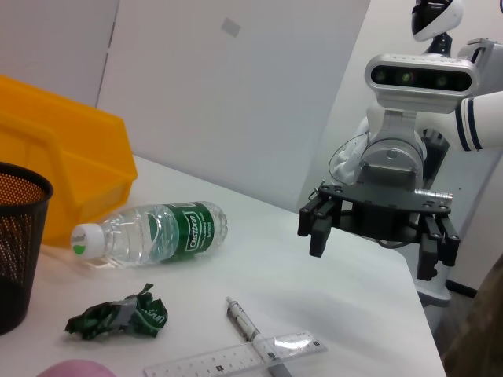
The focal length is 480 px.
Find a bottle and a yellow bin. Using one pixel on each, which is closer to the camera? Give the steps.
Bottle: at (154, 232), depth ≈ 47.9 cm
Yellow bin: at (54, 157), depth ≈ 43.4 cm
Depths: 43.4 < 47.9
Closer to the camera: yellow bin
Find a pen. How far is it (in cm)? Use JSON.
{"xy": [242, 319], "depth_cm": 44.4}
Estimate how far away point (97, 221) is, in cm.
50.9
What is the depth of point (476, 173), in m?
2.03
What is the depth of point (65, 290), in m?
0.42
